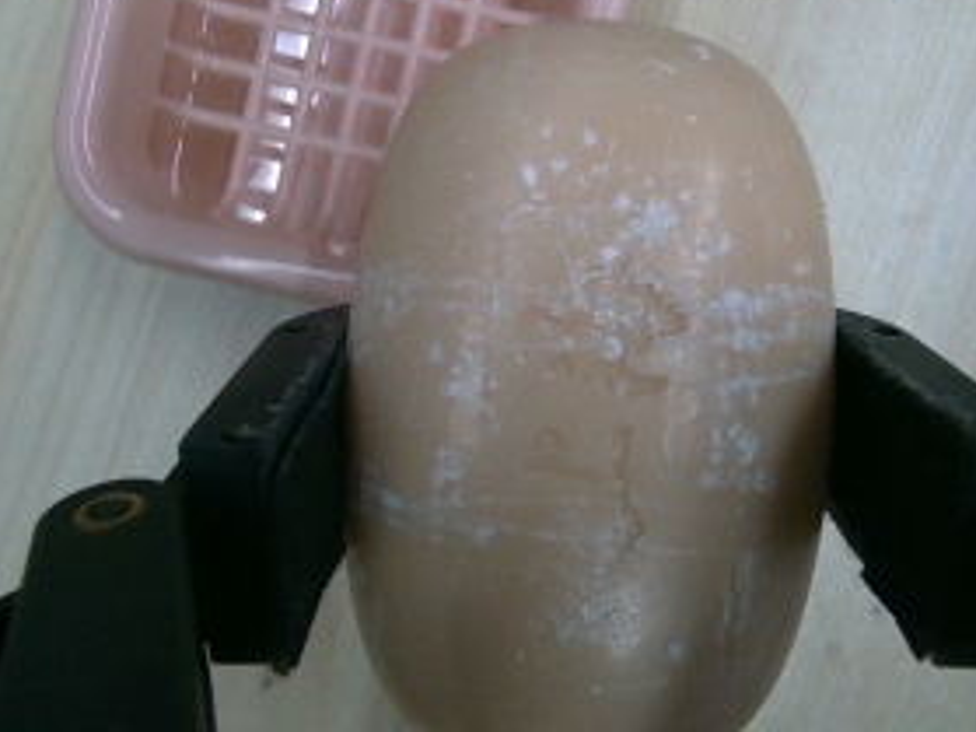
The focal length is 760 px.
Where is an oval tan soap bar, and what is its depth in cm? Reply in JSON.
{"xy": [592, 313], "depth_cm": 7.2}
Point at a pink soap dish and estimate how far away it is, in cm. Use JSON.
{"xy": [281, 5], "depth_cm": 14.4}
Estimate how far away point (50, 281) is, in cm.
15.2
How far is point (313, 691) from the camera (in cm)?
15.4
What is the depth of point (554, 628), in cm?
7.2
